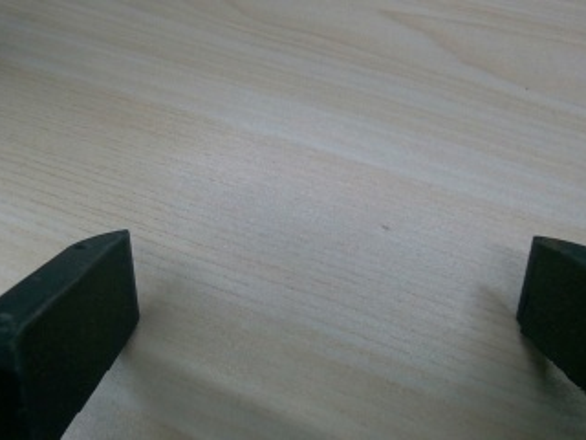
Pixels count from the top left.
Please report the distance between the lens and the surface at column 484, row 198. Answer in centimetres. 8.4 cm
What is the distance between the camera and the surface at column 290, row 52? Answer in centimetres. 10.5 cm
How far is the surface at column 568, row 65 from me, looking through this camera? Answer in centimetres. 10.5 cm
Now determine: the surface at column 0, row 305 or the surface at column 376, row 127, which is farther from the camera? The surface at column 376, row 127
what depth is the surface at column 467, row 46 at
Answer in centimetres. 10.8 cm
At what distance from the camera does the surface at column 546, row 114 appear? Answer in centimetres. 9.6 cm
